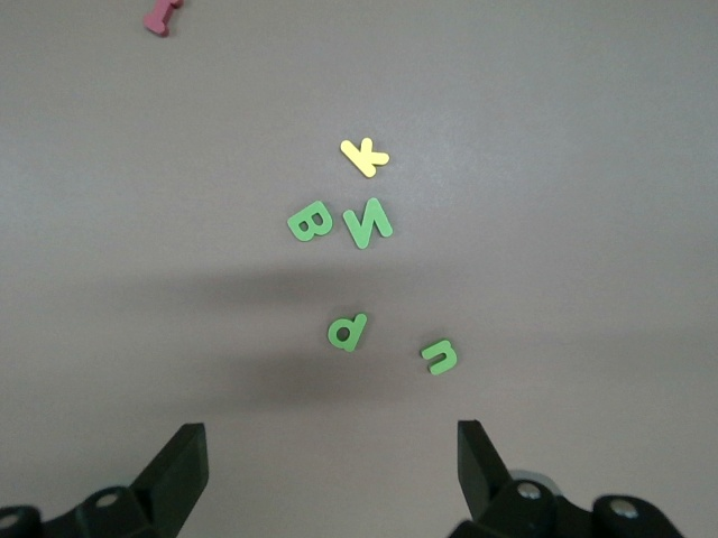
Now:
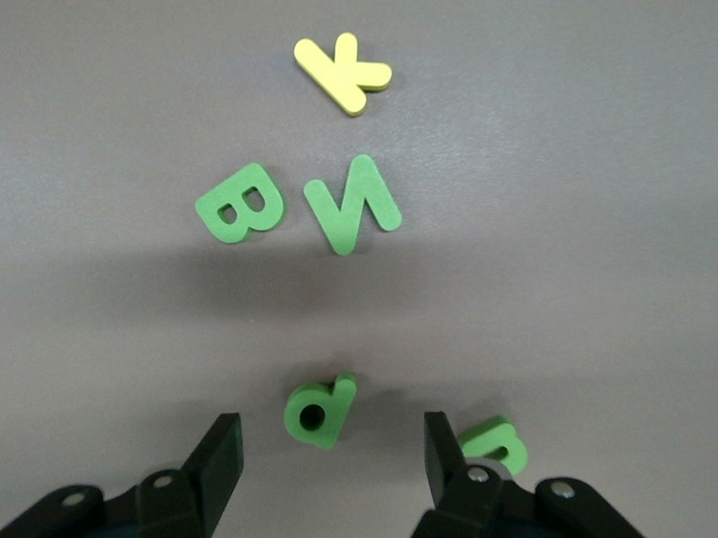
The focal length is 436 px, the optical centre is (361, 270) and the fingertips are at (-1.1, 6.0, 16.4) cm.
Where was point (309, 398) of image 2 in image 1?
[342, 323]
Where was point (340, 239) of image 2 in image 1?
[361, 240]
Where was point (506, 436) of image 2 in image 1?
[445, 347]
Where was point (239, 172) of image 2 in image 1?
[310, 205]
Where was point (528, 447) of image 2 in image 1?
[458, 355]
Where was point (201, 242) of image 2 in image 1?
[289, 240]
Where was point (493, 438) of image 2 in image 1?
[438, 348]
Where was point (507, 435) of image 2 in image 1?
[446, 347]
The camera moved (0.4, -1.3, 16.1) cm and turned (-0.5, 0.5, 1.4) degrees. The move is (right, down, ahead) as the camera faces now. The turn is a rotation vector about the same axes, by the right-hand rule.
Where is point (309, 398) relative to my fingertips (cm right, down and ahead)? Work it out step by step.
Match in image 1: (342, 323)
Lens distortion: small
Without the rotation = (342, 323) rotated by (0.5, -0.5, -1.4) degrees = (339, 320)
Disparity in y = 320 − 398 = -78 px
Pixels from centre = 320 − 270 = 50 px
Depth = (focal length × move down − pixels from centre × move ahead) ÷ disparity = (436 × (-1.3) − 50 × 16.1) ÷ (-78) = (-566.8 − 805) ÷ (-78) = -1371.8 ÷ (-78) = 17.6 cm
Right of the camera = (x − centre x) × depth ÷ focal length = (309 − 361) × 17.6 ÷ 436 = -2.1 cm
Down from the camera = (y − centre y) × depth ÷ focal length = (398 − 270) × 17.6 ÷ 436 = 5.2 cm
From the fingertips = (right, down, depth) − fingertips = (-2.1, 5.2, 17.6) − (-1.1, 6.0, 16.4) = (-1.0, -0.8, 1.2) cm
Between the fingers? maybe
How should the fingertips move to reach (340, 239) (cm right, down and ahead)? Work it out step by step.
Match in image 1: (361, 240)
Lens distortion: small
Without the rotation = (361, 240) rotated by (0.5, -0.5, -1.4) degrees = (356, 236)
Disparity in x = 356 − 340 = 16 px
Pixels from centre = 356 − 361 = -5 px
Depth = (focal length × move right − pixels from centre × move ahead) ÷ disparity = (436 × 0.4 − (-5) × 16.1) ÷ 16 = (174.4 − (-80.5)) ÷ 16 = 254.9 ÷ 16 = 15.9 cm
Right of the camera = (x − centre x) × depth ÷ focal length = (340 − 361) × 15.9 ÷ 436 = -0.8 cm
Down from the camera = (y − centre y) × depth ÷ focal length = (239 − 270) × 15.9 ÷ 436 = -1.1 cm
From the fingertips = (right, down, depth) − fingertips = (-0.8, -1.1, 15.9) − (-1.1, 6.0, 16.4) = (0.3, -7.1, -0.5) cm
Between the fingers? no
